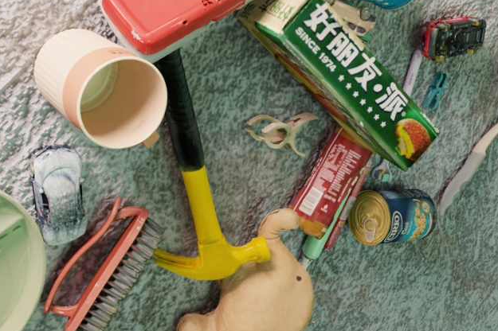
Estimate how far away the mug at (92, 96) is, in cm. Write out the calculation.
Edges: (36, 55), (160, 123)
Physical size ≈ 12.8 cm
Size in pixels = √((160 − 36)² + (123 − 55)²) = 141 px
Focal length ≈ 730 px
Depth = focal length × physical size ÷ size in pixels = 730 × 12.8 ÷ 141 = 66.3 cm
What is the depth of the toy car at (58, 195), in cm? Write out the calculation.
Edges: (53, 145), (62, 244)
Physical size ≈ 9.8 cm
Size in pixels = √((62 − 53)² + (244 − 145)²) = 99 px
Depth = focal length × physical size ÷ size in pixels = 730 × 9.8 ÷ 99 = 72.3 cm
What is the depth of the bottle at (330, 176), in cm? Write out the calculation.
Edges: (355, 141), (300, 228)
Physical size ≈ 13.1 cm
Size in pixels = √((355 − 300)² + (228 − 141)²) = 103 px
Depth = focal length × physical size ÷ size in pixels = 730 × 13.1 ÷ 103 = 92.8 cm
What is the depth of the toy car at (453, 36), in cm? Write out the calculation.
Edges: (421, 41), (484, 36)
Physical size ≈ 8.6 cm
Size in pixels = √((484 − 421)² + (41 − 36)²) = 63 px
Depth = focal length × physical size ÷ size in pixels = 730 × 8.6 ÷ 63 = 99.7 cm
